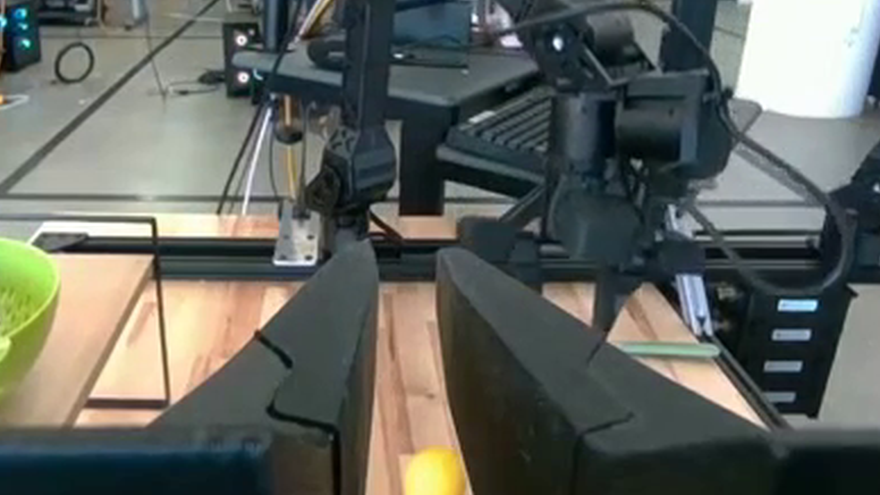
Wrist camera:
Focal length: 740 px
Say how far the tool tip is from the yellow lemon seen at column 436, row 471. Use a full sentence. The separation between the fingertips and the yellow lemon seen at column 436, row 471 measures 39 cm.
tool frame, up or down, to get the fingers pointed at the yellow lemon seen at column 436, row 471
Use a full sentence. For pointing at the yellow lemon seen at column 436, row 471, the required vertical shift in the gripper's own frame is down.
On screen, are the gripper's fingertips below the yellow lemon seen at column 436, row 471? No.
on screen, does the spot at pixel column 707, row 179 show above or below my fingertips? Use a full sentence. In the image, the spot at pixel column 707, row 179 is above the fingertips.
